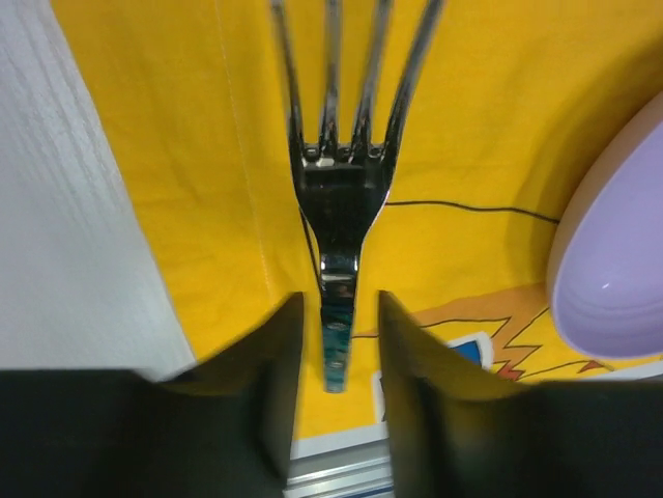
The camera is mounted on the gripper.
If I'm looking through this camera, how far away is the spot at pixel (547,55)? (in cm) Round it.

~14 centimeters

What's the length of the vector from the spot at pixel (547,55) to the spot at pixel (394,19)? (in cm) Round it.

~6 centimeters

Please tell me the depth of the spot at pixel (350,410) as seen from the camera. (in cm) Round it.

~27 centimeters

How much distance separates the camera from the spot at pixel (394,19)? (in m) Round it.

~0.12 meters

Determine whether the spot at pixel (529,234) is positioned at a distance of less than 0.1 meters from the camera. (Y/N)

N

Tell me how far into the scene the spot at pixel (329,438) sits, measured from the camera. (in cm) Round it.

~29 centimeters

